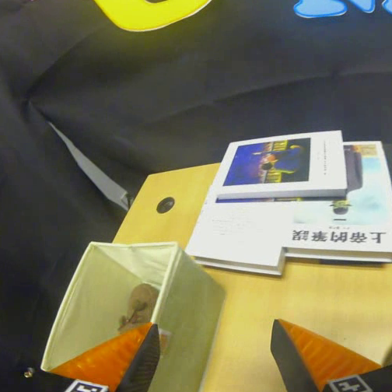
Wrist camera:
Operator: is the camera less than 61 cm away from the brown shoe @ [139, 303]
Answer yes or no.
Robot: Yes.
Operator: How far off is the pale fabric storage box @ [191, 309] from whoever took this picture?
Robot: Roughly 29.7 cm.
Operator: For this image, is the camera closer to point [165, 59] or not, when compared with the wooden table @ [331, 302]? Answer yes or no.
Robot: No.
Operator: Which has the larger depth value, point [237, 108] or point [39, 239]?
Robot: Point [39, 239] is farther.
